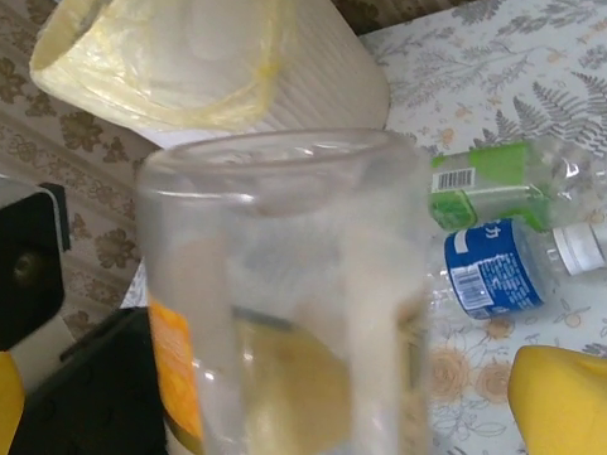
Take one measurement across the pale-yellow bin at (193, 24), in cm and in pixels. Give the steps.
Physical size ~ 30.3 cm
Opposite edges: (44, 26), (329, 1)
Apparent size = sqrt((329 - 44)**2 + (26 - 1)**2) = 286 px
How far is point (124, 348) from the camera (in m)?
0.147
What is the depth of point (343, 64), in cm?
48.2
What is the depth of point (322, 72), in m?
0.458
